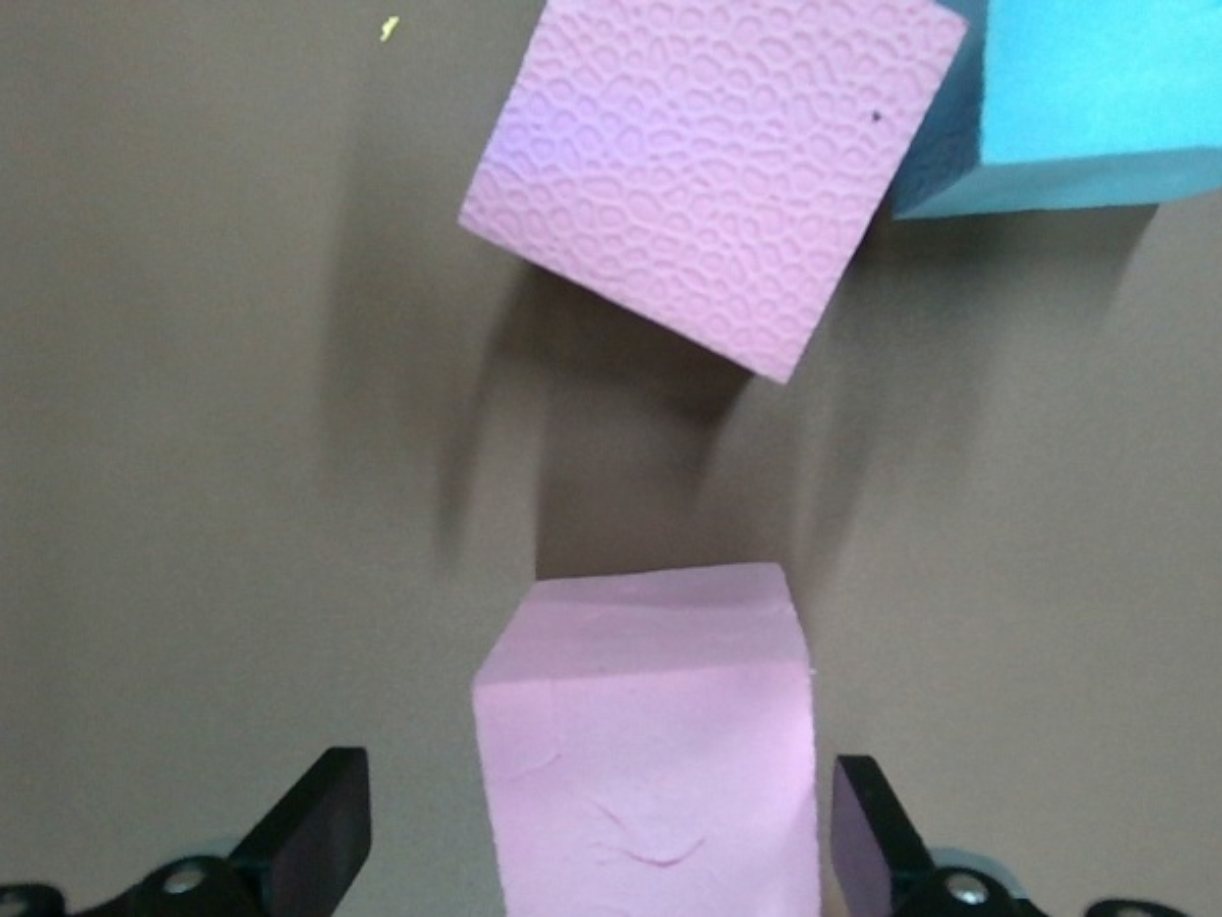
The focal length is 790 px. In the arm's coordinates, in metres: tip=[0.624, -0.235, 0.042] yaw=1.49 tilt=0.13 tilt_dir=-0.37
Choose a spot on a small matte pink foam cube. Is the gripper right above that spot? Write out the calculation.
Small matte pink foam cube: pixel (642, 702)
Going straight down, the gripper lands at: (602, 796)
Gap right in the picture: about 0.009 m
Gap up in the picture: about 0.028 m
Picture right, in the arm's axes = (cos(yaw), sin(yaw)) = (cos(1.49), sin(1.49)) = (0.081, 0.997)
Picture up, in the arm's axes = (-sin(yaw), cos(yaw)) = (-0.997, 0.081)
Move = gap right * picture right + gap up * picture up = 0.009 * (0.081, 0.997) + 0.028 * (-0.997, 0.081) = (-0.027, 0.011) m
New position = tip + move = (0.624, -0.235) + (-0.027, 0.011) = (0.597, -0.224) m
Distance to move = sqrt((-0.027)^2 + 0.011^2) = 0.029 m
Lined up (within 0.02 m)? 0.029 >= 0.02, so no
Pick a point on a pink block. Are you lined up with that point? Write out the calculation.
Pink block: pixel (693, 157)
Going straight down, the gripper lands at: (602, 796)
Gap right in the picture: about 0.019 m
Gap up in the picture: about 0.120 m
Picture right, in the arm's axes = (cos(yaw), sin(yaw)) = (cos(1.49), sin(1.49)) = (0.081, 0.997)
Picture up, in the arm's axes = (-sin(yaw), cos(yaw)) = (-0.997, 0.081)
Move = gap right * picture right + gap up * picture up = 0.019 * (0.081, 0.997) + 0.120 * (-0.997, 0.081) = (-0.118, 0.029) m
New position = tip + move = (0.624, -0.235) + (-0.118, 0.029) = (0.506, -0.206) m
Distance to move = sqrt((-0.118)^2 + 0.029^2) = 0.122 m
Lined up (within 0.02 m)? 0.122 >= 0.02, so no
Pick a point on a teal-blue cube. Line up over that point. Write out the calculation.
Teal-blue cube: pixel (1074, 102)
Going straight down, the gripper lands at: (602, 796)
Gap right in the picture: about 0.078 m
Gap up in the picture: about 0.128 m
Picture right, in the arm's axes = (cos(yaw), sin(yaw)) = (cos(1.49), sin(1.49)) = (0.081, 0.997)
Picture up, in the arm's axes = (-sin(yaw), cos(yaw)) = (-0.997, 0.081)
Move = gap right * picture right + gap up * picture up = 0.078 * (0.081, 0.997) + 0.128 * (-0.997, 0.081) = (-0.121, 0.088) m
New position = tip + move = (0.624, -0.235) + (-0.121, 0.088) = (0.503, -0.147) m
Distance to move = sqrt((-0.121)^2 + 0.088^2) = 0.150 m
Lined up before the move (within 0.02 m)? 0.150 >= 0.02, so no
